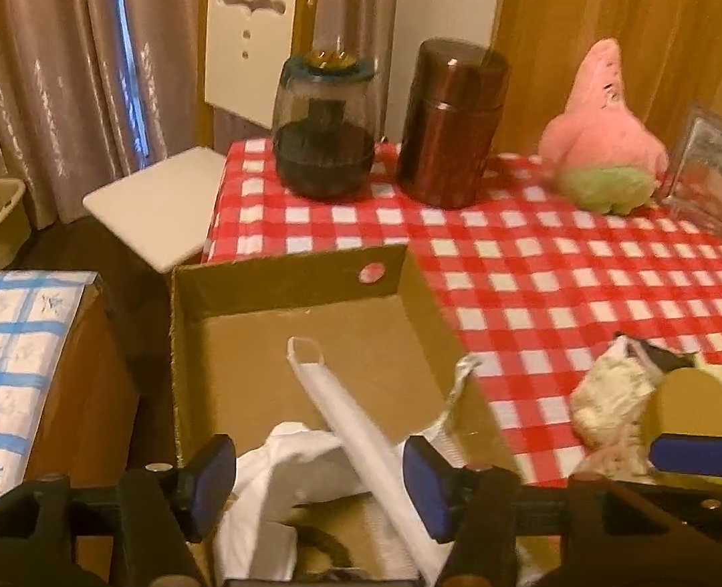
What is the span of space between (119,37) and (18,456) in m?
1.25

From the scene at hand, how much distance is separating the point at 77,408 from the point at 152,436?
0.37 m

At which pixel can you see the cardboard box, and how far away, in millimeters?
(294, 282), 448 millimeters

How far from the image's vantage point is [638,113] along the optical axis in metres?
0.70

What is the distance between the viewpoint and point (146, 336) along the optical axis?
1343 mm

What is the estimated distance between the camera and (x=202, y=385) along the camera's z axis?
15.46 inches

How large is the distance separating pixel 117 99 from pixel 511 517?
165.8 centimetres

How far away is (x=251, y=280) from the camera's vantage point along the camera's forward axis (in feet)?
1.42

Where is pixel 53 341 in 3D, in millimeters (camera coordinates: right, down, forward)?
(-528, 76, 742)

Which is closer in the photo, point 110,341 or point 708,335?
point 708,335

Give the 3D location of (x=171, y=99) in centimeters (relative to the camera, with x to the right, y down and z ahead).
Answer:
(-59.6, -63.5, 144.0)

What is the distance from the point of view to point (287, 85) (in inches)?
20.26

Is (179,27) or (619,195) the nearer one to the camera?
(619,195)

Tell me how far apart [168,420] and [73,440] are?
0.41 meters

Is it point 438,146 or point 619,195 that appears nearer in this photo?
point 438,146

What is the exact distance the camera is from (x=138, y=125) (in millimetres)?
1480

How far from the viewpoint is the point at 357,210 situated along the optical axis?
23.30 inches

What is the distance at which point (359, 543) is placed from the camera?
31.6cm
